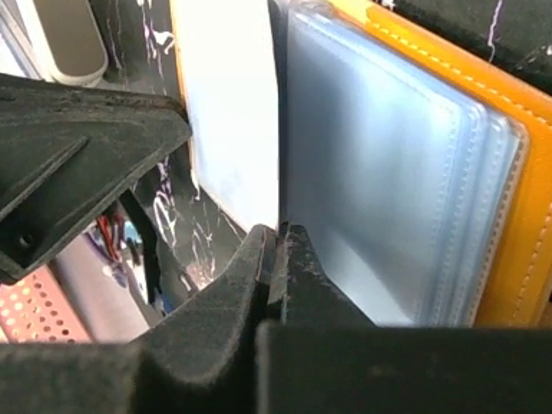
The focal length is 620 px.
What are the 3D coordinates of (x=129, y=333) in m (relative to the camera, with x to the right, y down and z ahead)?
(-0.124, 0.107, 0.547)

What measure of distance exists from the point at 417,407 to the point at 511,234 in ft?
0.287

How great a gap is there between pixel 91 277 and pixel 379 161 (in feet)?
1.759

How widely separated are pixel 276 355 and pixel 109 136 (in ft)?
0.653

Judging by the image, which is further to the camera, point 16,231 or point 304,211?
point 16,231

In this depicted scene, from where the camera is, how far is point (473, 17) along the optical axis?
11.3 cm

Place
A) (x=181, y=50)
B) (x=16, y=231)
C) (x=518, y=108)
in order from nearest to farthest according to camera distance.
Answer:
(x=518, y=108) → (x=181, y=50) → (x=16, y=231)

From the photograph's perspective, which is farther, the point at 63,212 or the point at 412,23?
the point at 63,212

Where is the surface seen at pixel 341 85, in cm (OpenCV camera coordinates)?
(1.5, -2.7, 13.7)

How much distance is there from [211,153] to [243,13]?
0.067 meters

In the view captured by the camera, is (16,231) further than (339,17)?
Yes

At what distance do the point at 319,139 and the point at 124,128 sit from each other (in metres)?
0.097

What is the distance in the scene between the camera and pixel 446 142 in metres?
0.113

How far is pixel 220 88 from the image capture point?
0.631 ft

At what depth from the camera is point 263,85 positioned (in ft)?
0.545

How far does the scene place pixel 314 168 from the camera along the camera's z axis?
160mm

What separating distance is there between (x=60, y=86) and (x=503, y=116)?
0.176 meters

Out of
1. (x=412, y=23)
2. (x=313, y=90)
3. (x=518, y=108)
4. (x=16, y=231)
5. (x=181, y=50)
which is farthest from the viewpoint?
(x=16, y=231)

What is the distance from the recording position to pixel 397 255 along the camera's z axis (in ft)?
0.454

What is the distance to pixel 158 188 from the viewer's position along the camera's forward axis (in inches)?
12.78

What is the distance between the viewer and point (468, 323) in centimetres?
12.6

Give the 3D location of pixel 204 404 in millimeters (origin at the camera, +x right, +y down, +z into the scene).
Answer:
(-5, 15, 47)

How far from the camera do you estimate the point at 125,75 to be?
1.012 feet
